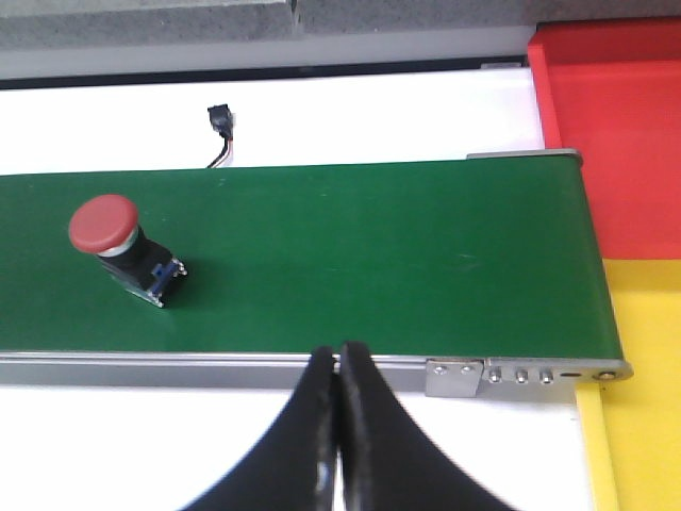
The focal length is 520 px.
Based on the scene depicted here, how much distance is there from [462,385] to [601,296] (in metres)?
0.099

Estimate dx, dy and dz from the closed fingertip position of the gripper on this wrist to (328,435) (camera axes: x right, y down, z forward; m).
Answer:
(-0.004, -0.003, -0.037)

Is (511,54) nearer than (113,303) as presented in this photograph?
No

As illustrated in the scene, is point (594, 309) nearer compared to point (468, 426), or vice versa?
point (594, 309)

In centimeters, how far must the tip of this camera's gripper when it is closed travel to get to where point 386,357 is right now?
19.7

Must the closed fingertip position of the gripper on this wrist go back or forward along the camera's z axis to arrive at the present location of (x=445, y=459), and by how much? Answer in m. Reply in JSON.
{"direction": "back", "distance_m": 0.044}

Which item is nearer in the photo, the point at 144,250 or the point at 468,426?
the point at 144,250

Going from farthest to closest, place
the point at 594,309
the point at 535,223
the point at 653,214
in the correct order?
the point at 653,214 > the point at 535,223 > the point at 594,309

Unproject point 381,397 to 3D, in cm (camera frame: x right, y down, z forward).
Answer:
(0.8, 2.6, 8.8)

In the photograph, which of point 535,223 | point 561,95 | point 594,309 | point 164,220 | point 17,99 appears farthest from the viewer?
point 17,99

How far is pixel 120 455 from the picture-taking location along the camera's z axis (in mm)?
367

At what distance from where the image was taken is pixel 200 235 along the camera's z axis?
370 mm

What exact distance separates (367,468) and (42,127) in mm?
600

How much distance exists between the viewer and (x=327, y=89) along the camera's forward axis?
0.535m

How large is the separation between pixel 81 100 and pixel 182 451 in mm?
402

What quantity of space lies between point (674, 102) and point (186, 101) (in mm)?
465

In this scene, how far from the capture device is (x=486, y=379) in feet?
1.031

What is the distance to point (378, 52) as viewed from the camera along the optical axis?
1.732 feet

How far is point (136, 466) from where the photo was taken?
14.24 inches

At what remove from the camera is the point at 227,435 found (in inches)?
14.39

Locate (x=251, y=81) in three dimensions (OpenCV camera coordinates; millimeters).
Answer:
(-90, -171, 556)

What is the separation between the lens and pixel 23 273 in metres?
0.370

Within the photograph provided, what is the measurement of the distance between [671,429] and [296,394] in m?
0.335

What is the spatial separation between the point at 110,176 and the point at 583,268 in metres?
0.343

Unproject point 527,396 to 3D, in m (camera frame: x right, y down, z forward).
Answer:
(0.125, 0.101, 0.347)

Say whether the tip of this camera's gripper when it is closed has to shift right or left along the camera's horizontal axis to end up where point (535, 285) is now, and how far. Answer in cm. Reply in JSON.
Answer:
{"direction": "right", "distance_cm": 11.8}

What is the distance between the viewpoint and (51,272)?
1.205ft
